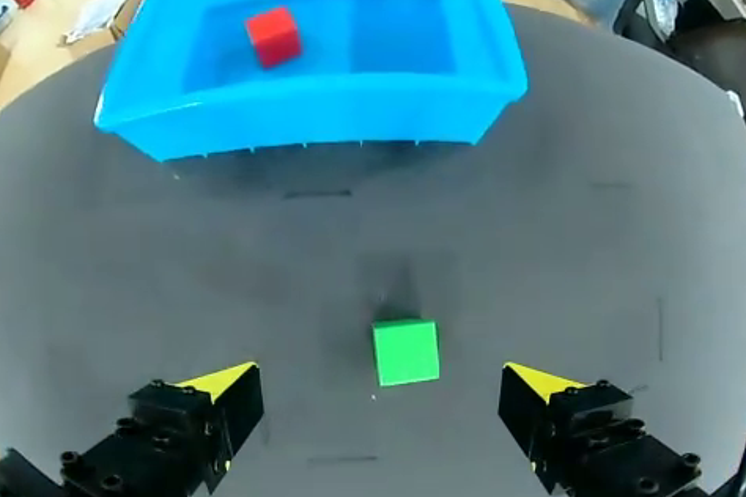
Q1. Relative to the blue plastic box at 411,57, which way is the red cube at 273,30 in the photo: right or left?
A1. left

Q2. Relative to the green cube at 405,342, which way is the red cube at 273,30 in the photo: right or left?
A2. left

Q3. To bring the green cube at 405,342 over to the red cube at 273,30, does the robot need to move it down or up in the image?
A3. up

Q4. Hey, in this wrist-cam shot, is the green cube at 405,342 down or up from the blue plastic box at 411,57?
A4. down

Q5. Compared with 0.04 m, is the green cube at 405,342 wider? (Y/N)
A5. N

